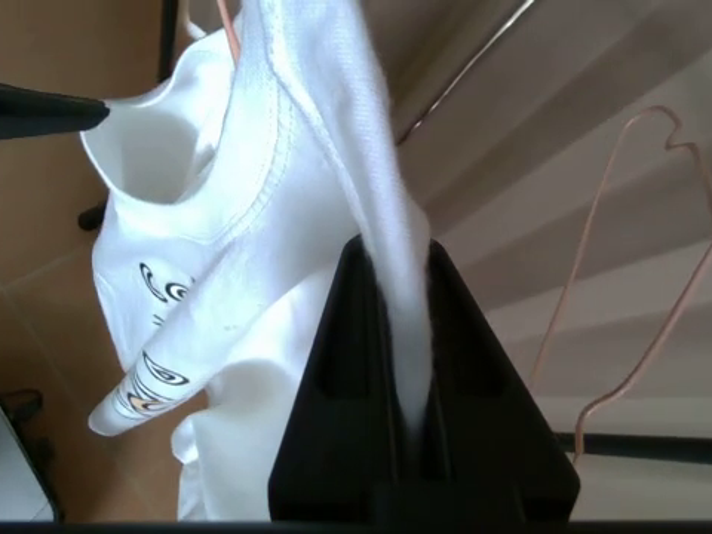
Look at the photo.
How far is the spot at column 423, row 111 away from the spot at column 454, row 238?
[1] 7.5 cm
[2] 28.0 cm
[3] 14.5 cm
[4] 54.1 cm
2
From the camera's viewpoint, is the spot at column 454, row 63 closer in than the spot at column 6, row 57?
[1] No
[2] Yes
2
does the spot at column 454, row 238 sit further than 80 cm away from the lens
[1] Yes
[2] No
1
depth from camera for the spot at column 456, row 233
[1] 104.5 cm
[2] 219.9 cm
1
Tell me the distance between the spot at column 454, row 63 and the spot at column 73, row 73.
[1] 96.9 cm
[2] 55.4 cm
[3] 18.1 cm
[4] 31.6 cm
1
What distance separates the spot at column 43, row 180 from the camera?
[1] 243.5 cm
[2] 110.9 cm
2
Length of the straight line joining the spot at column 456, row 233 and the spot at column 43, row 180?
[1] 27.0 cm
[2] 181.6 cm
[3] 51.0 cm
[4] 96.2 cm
4
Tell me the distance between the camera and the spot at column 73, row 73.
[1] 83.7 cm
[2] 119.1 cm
2
